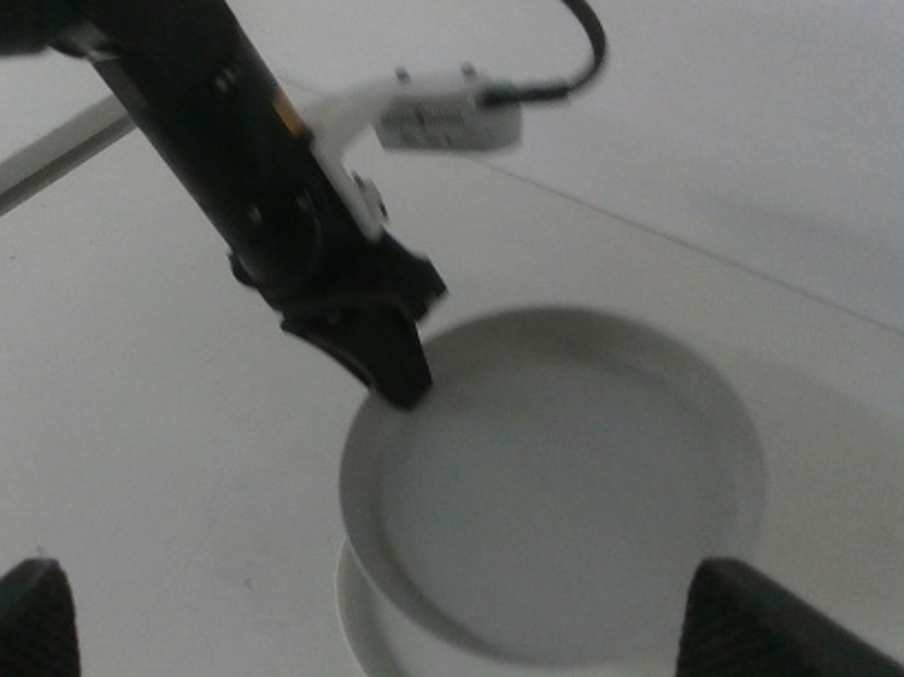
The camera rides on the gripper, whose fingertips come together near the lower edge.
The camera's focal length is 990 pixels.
Q1. Which way is the white bowl seen at x=548, y=493 from the fingertips, left or right, and how far?
A1. Right: 0.095 meters.

Q2. What's the approach distance from the fingertips to the white bowl seen at x=548, y=493?
A2. 0.306 meters.

